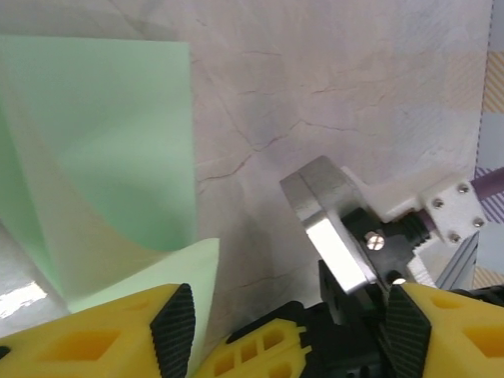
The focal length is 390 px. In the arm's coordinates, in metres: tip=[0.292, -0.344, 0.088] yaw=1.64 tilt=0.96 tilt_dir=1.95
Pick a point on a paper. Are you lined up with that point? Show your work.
Paper: at (85, 169)
Where the gripper would land if lowered straight down: (125, 235)
Offset right in the picture ~ -0.011 m
Offset up in the picture ~ 0.026 m
Picture right, in the arm's axes = (cos(yaw), sin(yaw)) = (cos(1.64), sin(1.64)) = (-0.069, 0.998)
Picture up, in the arm's axes = (-sin(yaw), cos(yaw)) = (-0.998, -0.069)
Move = offset right * picture right + offset up * picture up = -0.011 * (-0.069, 0.998) + 0.026 * (-0.998, -0.069) = (-0.025, -0.013) m
Target = tip + move = (0.292, -0.344) + (-0.025, -0.013) = (0.267, -0.357) m
Length of the move = sqrt((-0.025)**2 + (-0.013)**2) = 0.028 m
Lined up (within 0.02 m)? 0.028 >= 0.02, so no
